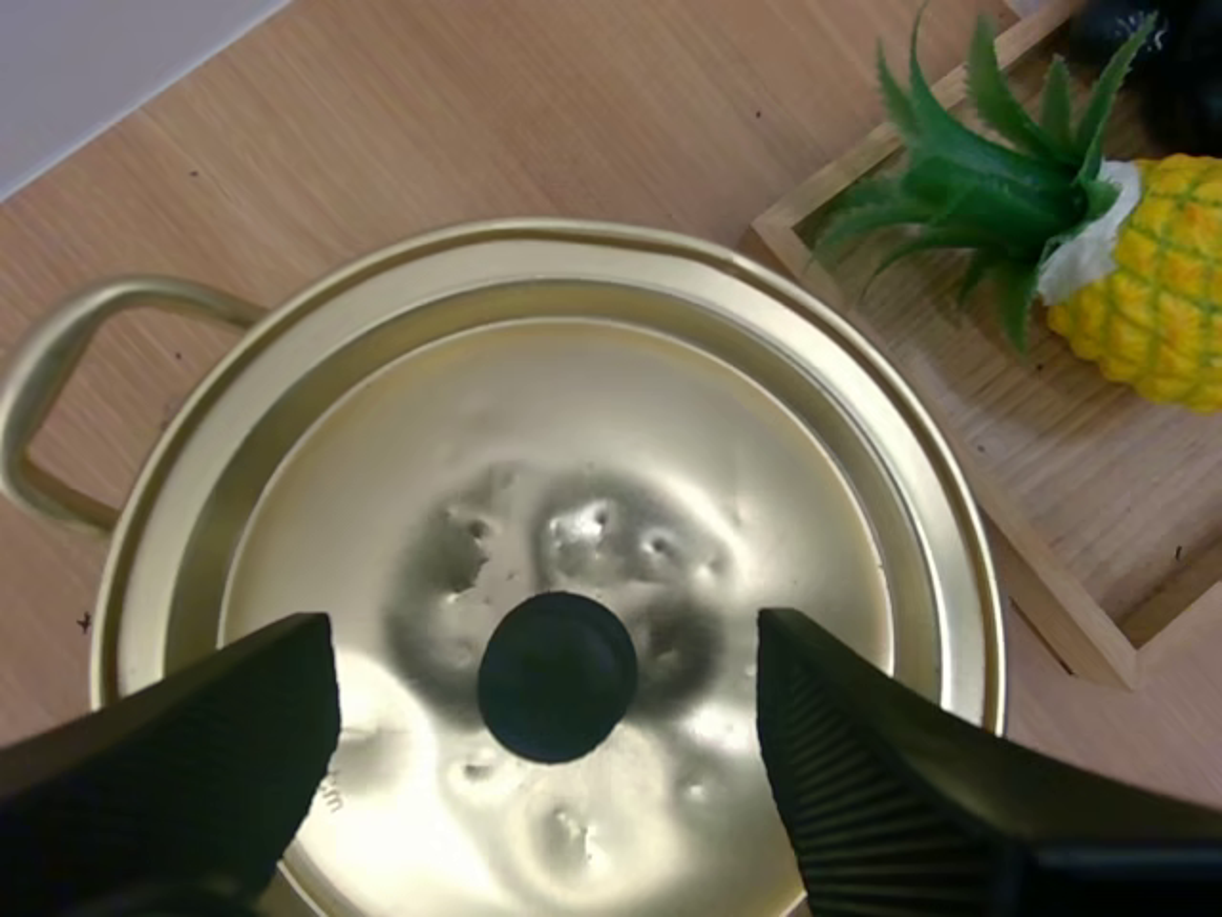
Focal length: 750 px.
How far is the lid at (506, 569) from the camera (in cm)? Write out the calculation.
True span ≈ 16.6 cm
Edge pixels: (107, 569), (990, 569)
Apparent span = 990 - 107 = 883 px
Depth = focal length · true span / apparent span = 750 · 16.6 / 883 = 14.1 cm
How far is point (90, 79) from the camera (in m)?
0.206
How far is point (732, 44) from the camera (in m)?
0.230
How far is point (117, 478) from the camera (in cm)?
21.1
